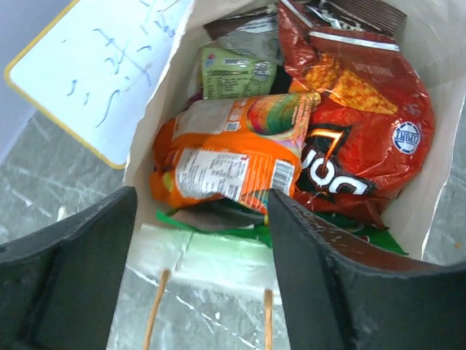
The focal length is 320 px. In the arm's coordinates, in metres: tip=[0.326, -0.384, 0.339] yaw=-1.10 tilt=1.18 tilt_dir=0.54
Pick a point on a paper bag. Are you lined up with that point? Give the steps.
Paper bag: pixel (239, 259)
Spot straight below the gripper: (239, 222)
Gap right in the image: about 0.000 m
Gap up in the image: about -0.028 m
Image right, in the arm's axes = (cos(yaw), sin(yaw)) = (cos(-1.10), sin(-1.10)) = (0.454, -0.891)
Image up, in the arm's axes = (-sin(yaw), cos(yaw)) = (0.891, 0.454)
Move = gap right * image right + gap up * image up = 0.000 * (0.454, -0.891) + (-0.028) * (0.891, 0.454) = (-0.025, -0.013) m
Target = tip + move = (0.326, -0.384) + (-0.025, -0.013) = (0.301, -0.397) m
Length of the move = sqrt((-0.025)^2 + (-0.013)^2) = 0.028 m
Lined up (within 0.02 m)? 0.028 >= 0.02, so no
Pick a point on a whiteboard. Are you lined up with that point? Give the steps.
Whiteboard: pixel (90, 68)
Spot straight below the gripper: (239, 222)
Gap right in the image: about -0.222 m
Gap up in the image: about 0.231 m
Image right, in the arm's axes = (cos(yaw), sin(yaw)) = (cos(-1.10), sin(-1.10)) = (0.454, -0.891)
Image up, in the arm's axes = (-sin(yaw), cos(yaw)) = (0.891, 0.454)
Move = gap right * image right + gap up * image up = -0.222 * (0.454, -0.891) + 0.231 * (0.891, 0.454) = (0.105, 0.303) m
Target = tip + move = (0.326, -0.384) + (0.105, 0.303) = (0.431, -0.081) m
Length of the move = sqrt(0.105^2 + 0.303^2) = 0.321 m
Lined up (within 0.02 m)? 0.321 >= 0.02, so no
